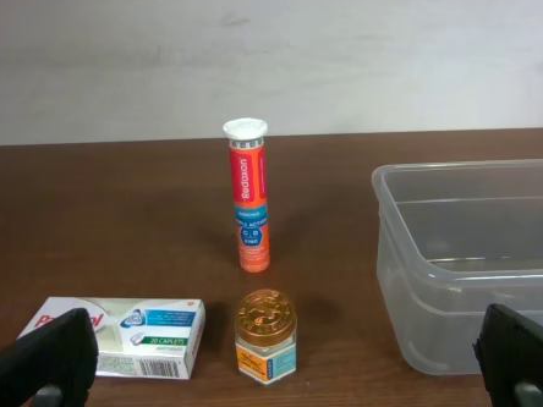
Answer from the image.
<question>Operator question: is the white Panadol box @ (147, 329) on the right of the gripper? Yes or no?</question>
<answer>no</answer>
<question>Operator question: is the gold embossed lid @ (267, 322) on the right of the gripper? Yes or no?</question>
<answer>no</answer>
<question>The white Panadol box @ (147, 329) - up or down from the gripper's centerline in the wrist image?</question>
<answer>down</answer>
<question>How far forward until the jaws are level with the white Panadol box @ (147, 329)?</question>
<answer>around 126 mm</answer>
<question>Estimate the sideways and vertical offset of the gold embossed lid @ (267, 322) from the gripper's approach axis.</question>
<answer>left: 14 mm, down: 110 mm</answer>
